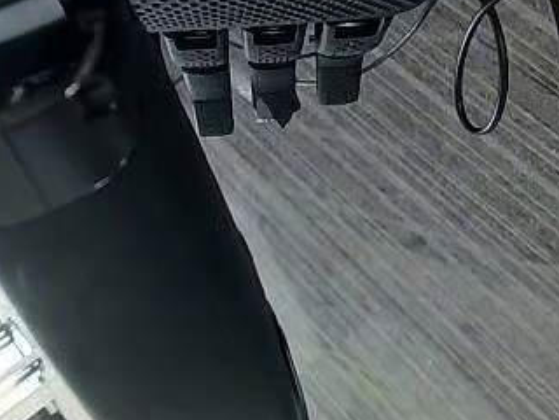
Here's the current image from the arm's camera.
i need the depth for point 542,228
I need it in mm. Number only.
820
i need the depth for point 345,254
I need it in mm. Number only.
1137
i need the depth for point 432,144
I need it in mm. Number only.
873
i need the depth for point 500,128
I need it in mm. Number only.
787
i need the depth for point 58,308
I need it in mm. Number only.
71
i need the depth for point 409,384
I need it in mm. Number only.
1174
